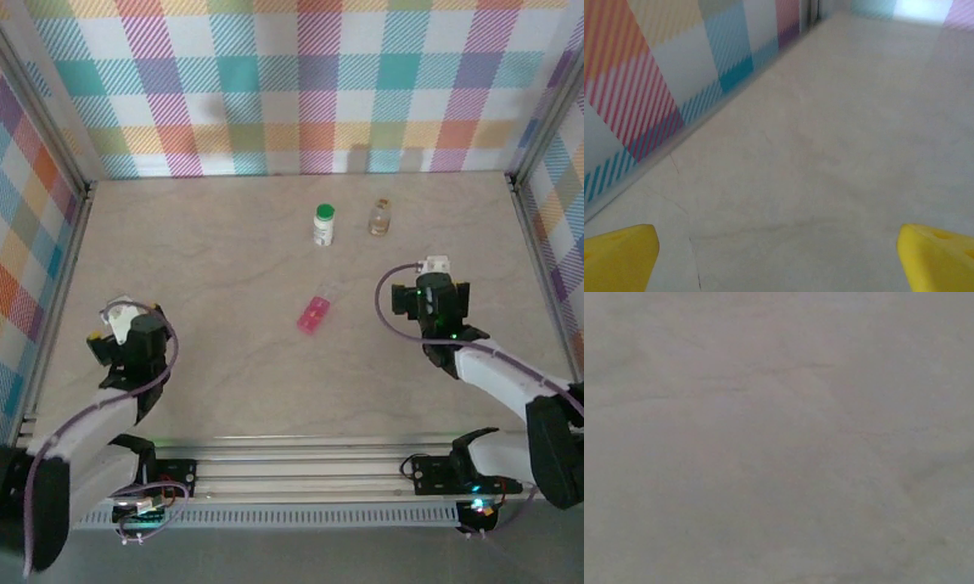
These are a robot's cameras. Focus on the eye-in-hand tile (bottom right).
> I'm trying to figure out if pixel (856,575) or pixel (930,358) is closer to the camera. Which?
Pixel (856,575)
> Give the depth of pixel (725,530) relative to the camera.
Around 8.2 in
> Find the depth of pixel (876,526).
Around 8.7 in
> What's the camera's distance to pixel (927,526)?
Around 8.9 in
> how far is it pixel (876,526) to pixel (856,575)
Around 0.8 in
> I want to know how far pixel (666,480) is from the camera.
Around 8.4 in
